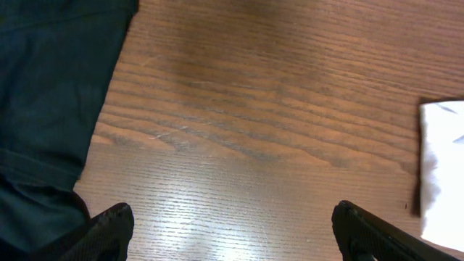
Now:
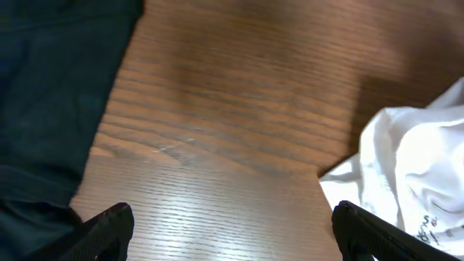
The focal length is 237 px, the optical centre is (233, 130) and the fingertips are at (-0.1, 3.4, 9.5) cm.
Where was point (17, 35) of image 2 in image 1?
[20, 31]
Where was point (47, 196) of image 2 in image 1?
[53, 180]
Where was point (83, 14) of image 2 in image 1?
[81, 11]
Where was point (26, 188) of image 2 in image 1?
[33, 174]
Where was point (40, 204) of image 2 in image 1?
[46, 188]
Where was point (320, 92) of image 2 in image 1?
[305, 80]
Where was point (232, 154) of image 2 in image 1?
[223, 140]
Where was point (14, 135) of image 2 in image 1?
[20, 124]
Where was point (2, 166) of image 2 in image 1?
[10, 153]
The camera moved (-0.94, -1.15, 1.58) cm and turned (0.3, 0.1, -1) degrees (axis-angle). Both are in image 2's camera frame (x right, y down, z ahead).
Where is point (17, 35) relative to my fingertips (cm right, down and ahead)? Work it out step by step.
In image 1: (20, 31)
Lens distortion: small
Without the rotation = (20, 31) rotated by (-0.3, -0.1, 1) degrees = (21, 29)
Shift in y = 29 - 35 = -6 px, too small to triangulate
Depth ≈ 18.9 cm
Right of the camera ≈ -17.6 cm
Down from the camera ≈ -7.7 cm
From the fingertips = (right, down, depth) - fingertips = (-17.6, -7.7, 18.9) - (-0.1, 3.4, 9.5) = (-17.5, -11.1, 9.4) cm
Between the fingers? no
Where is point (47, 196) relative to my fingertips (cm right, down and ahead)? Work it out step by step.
In image 1: (53, 180)
Lens distortion: small
Without the rotation = (53, 180) rotated by (-0.3, -0.1, 1) degrees = (51, 178)
Shift in y = 178 - 196 = -18 px
Pixels from centre = 178 - 130 = 48 px
Depth = (focal length · move down - pixels from centre · move ahead) / shift = (237 · (-1.15) - 48 · 1.58) / (-18) = (-272.55 - 75.84) / (-18) = -348.39 / (-18) = 19.4 cm
Right of the camera ≈ -15.5 cm
Down from the camera ≈ 5.4 cm
From the fingertips = (right, down, depth) - fingertips = (-15.5, 5.4, 19.4) - (-0.1, 3.4, 9.5) = (-15.4, 2.0, 9.9) cm
Between the fingers? no
